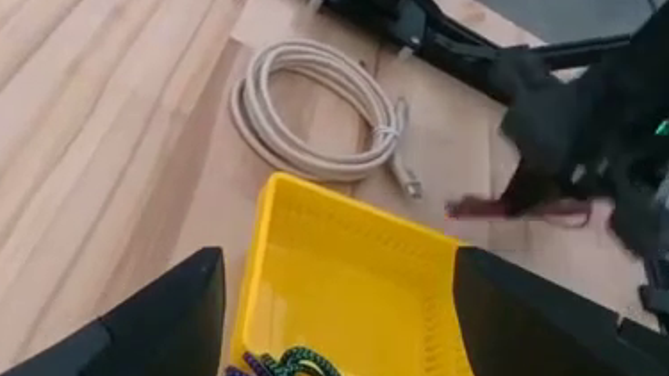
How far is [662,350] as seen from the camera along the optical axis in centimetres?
7.0

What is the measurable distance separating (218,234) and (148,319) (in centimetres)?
31.7

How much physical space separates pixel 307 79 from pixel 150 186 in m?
0.193

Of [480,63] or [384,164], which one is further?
[480,63]

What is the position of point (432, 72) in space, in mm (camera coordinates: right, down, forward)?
(103, -124, 622)

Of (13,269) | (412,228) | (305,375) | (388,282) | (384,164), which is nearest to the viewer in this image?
(305,375)

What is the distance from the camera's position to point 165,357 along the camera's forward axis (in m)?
0.069

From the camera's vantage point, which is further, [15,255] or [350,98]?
[350,98]

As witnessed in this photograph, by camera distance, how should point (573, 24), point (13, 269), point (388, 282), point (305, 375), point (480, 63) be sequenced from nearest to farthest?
point (305, 375) → point (13, 269) → point (388, 282) → point (480, 63) → point (573, 24)

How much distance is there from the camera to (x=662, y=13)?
357mm

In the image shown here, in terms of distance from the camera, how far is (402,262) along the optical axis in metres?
0.390

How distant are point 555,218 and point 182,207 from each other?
377 millimetres

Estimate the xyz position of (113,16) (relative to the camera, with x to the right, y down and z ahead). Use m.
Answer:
(-0.177, -0.137, 0.445)

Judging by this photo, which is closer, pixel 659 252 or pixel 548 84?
pixel 659 252

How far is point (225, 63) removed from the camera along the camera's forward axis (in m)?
0.478

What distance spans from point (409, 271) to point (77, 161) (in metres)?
0.231

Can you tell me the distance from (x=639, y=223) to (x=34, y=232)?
0.368 meters

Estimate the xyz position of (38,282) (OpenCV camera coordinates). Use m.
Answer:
(-0.165, 0.053, 0.311)

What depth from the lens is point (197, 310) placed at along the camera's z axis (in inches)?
3.24

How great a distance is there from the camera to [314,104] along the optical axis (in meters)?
0.501

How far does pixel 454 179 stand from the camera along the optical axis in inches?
21.27

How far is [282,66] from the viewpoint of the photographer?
501 mm

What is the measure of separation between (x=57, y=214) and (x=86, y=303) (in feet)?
0.194
